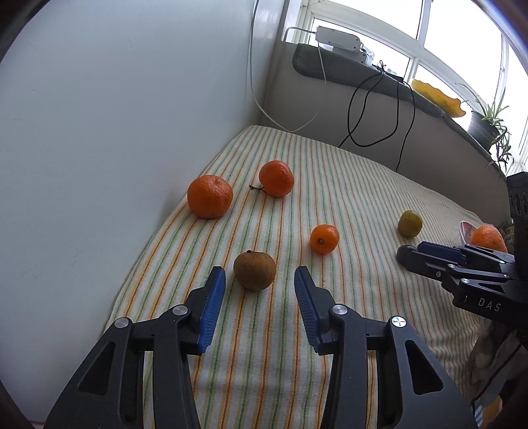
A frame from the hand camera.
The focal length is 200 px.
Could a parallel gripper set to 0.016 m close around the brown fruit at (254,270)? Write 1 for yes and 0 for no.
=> 0
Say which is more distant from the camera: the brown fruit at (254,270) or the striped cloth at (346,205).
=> striped cloth
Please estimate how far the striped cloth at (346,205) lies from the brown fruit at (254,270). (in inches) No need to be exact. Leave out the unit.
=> 6
